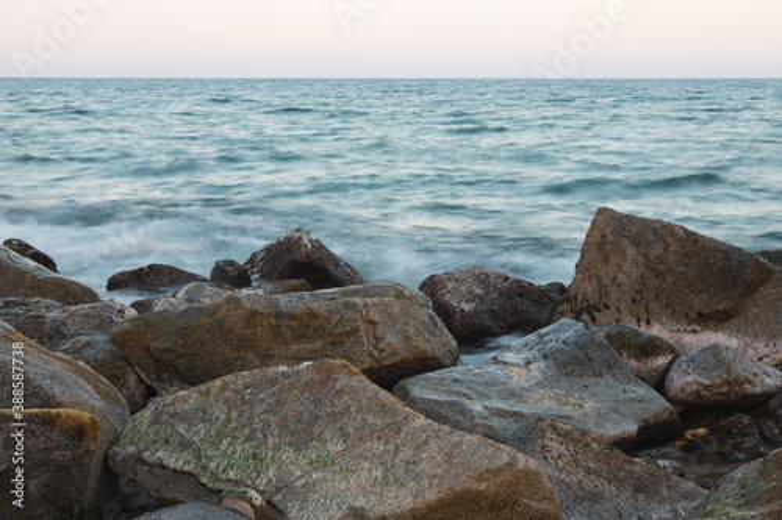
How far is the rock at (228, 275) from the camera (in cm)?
710.5
